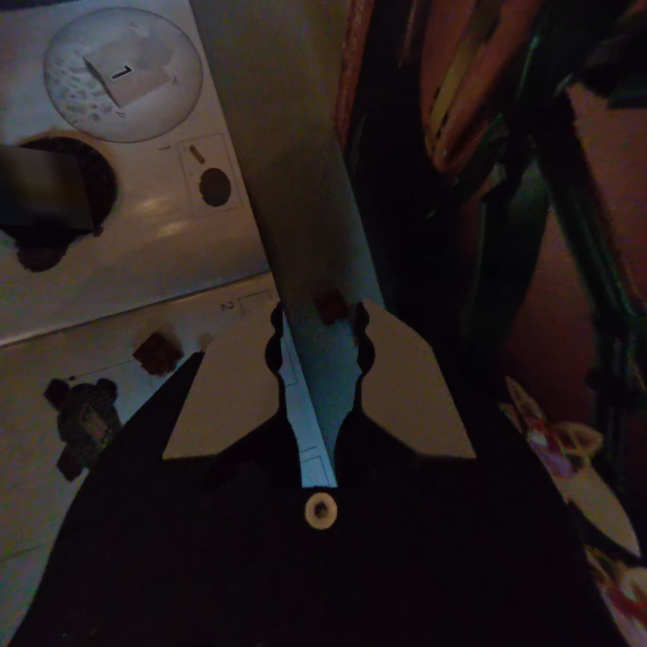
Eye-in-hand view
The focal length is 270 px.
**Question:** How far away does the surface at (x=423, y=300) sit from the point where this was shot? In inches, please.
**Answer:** 4.3in

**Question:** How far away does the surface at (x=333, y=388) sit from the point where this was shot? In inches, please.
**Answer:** 6.0in

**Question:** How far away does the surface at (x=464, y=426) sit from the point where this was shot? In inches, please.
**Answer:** 2.7in

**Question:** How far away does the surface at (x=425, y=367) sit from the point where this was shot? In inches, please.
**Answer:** 3.4in

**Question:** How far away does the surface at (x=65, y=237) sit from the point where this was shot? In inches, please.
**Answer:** 5.8in

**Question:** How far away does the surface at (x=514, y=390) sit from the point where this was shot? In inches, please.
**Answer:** 2.9in

